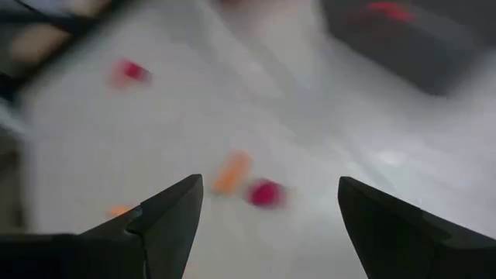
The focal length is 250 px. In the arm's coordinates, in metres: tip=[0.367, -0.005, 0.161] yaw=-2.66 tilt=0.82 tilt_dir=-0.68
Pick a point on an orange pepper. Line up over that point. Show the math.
Orange pepper: pixel (231, 172)
Going straight down, the gripper lands at: (324, 215)
Gap right in the picture ≈ -0.101 m
Gap up in the picture ≈ 0.053 m
Picture right, in the arm's axes = (cos(yaw), sin(yaw)) = (cos(-2.66), sin(-2.66)) = (-0.886, -0.463)
Picture up, in the arm's axes = (-sin(yaw), cos(yaw)) = (0.463, -0.886)
Move = gap right × picture right + gap up × picture up = -0.101 × (-0.886, -0.463) + 0.053 × (0.463, -0.886) = (0.114, 0.000) m
New position = tip + move = (0.367, -0.005) + (0.114, 0.000) = (0.481, -0.005) m
Distance to move = √(0.114² + 0.000²) = 0.114 m
Lined up already (within 0.02 m)? 0.114 ≥ 0.02, so no
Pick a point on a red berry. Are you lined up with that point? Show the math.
Red berry: pixel (264, 193)
Going straight down, the gripper lands at: (324, 215)
Gap right in the picture ≈ -0.053 m
Gap up in the picture ≈ 0.022 m
Picture right, in the arm's axes = (cos(yaw), sin(yaw)) = (cos(-2.66), sin(-2.66)) = (-0.886, -0.463)
Picture up, in the arm's axes = (-sin(yaw), cos(yaw)) = (0.463, -0.886)
Move = gap right × picture right + gap up × picture up = -0.053 × (-0.886, -0.463) + 0.022 × (0.463, -0.886) = (0.057, 0.005) m
New position = tip + move = (0.367, -0.005) + (0.057, 0.005) = (0.424, 0.000) m
Distance to move = √(0.057² + 0.005²) = 0.057 m
Lined up (within 0.02 m)? 0.057 ≥ 0.02, so no
